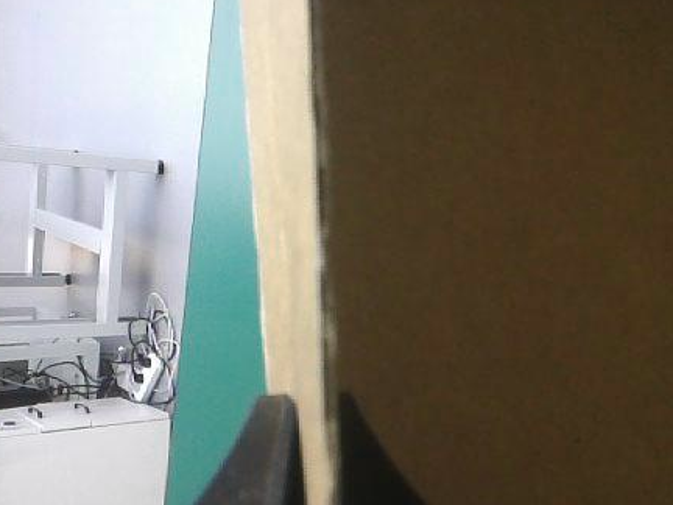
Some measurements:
Question: Tell me the distance from the camera to pixel (376, 471).
Answer: 92 mm

Question: Tell me how far into the scene pixel (373, 469) sits, measured from the camera.
Answer: 92 mm

Question: Could you estimate how far pixel (256, 460) is from the camera?
Answer: 94 mm

Question: closer to camera: pixel (240, 501) or pixel (117, 190)?
Answer: pixel (240, 501)

